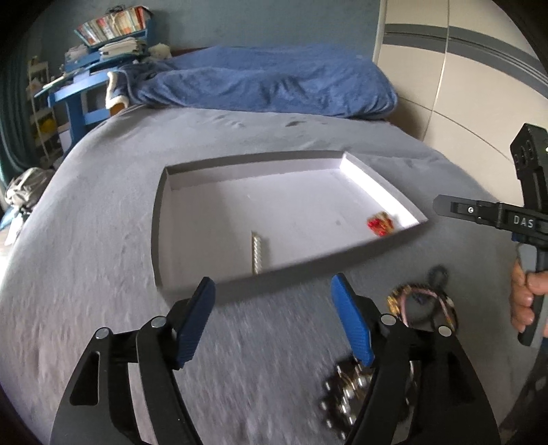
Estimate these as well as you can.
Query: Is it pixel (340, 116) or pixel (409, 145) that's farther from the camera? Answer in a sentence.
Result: Pixel (340, 116) is deeper.
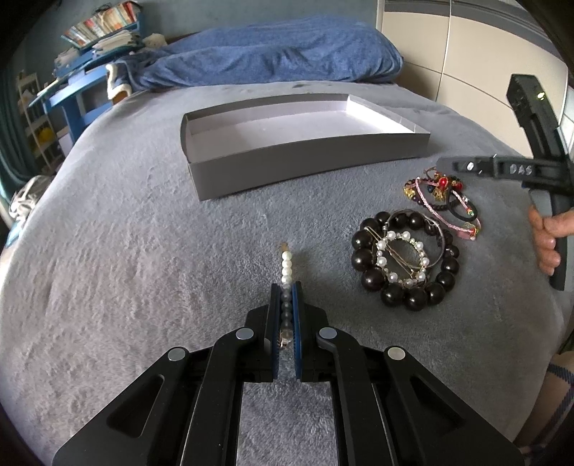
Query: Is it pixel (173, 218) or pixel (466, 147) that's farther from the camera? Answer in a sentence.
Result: Pixel (466, 147) is deeper.
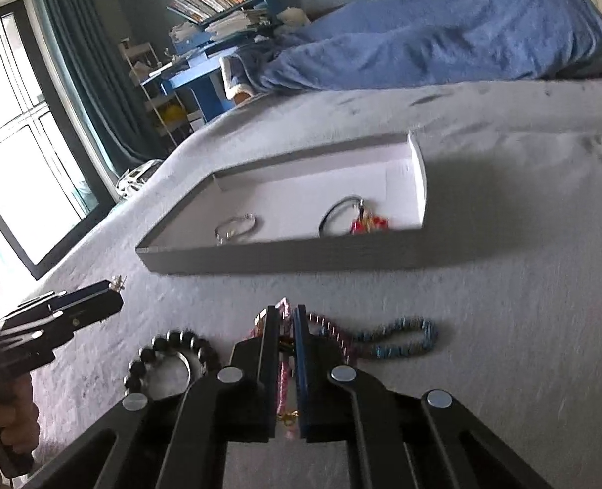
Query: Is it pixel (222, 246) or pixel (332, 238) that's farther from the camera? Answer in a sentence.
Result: Pixel (222, 246) is deeper.
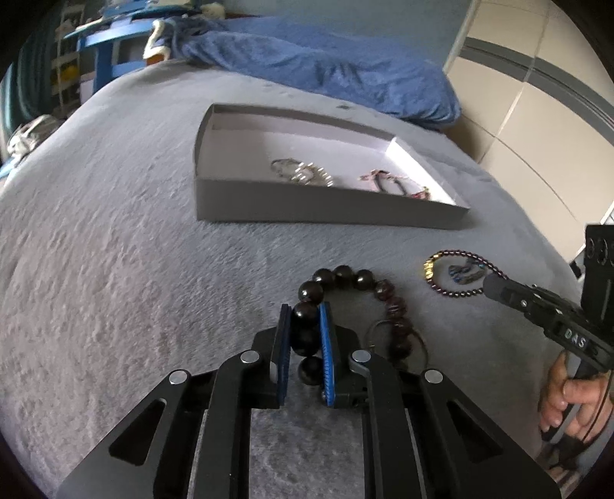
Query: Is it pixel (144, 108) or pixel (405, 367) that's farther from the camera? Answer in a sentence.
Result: Pixel (144, 108) is deeper.
